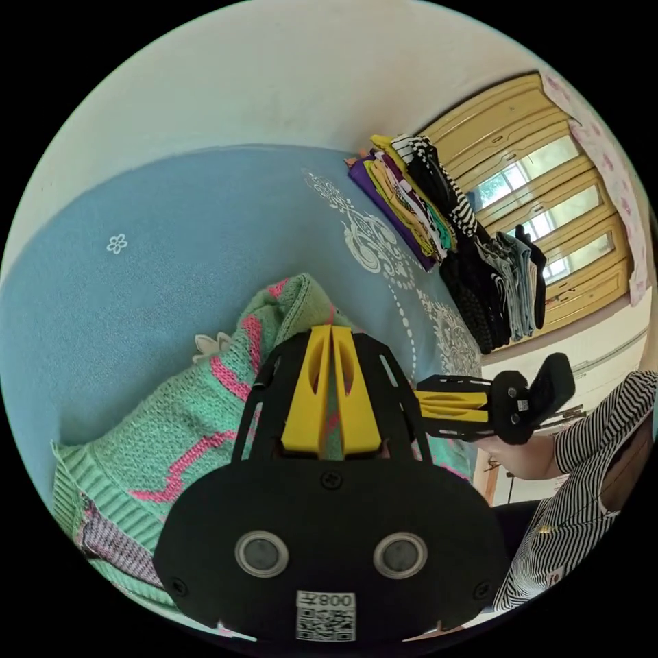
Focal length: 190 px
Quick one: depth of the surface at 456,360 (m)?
0.518 metres.
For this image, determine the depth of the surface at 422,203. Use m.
0.471 metres.
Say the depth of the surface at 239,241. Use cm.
21.0 centimetres.
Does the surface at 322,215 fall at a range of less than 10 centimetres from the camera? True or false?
False.
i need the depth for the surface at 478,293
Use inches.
23.9 inches.
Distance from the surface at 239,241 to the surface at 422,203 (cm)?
55.5 centimetres.
